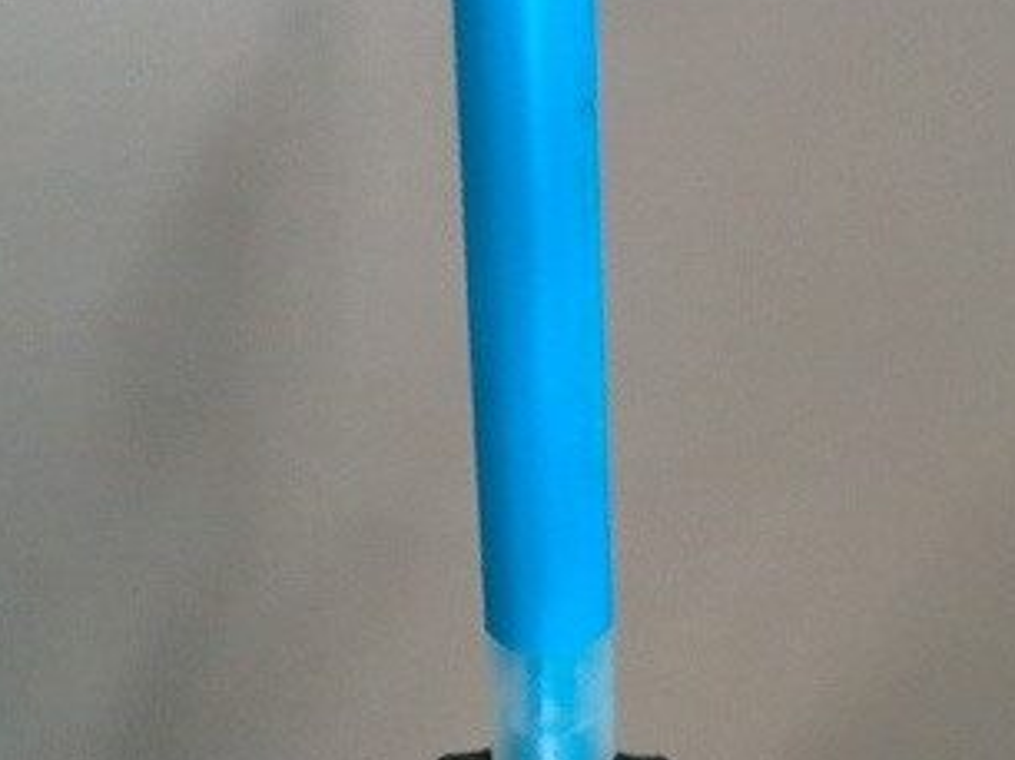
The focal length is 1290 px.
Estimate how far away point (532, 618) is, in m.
0.137
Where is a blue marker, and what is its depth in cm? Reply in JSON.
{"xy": [529, 270], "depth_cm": 12.7}
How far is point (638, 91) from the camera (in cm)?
35.4
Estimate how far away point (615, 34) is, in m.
0.344
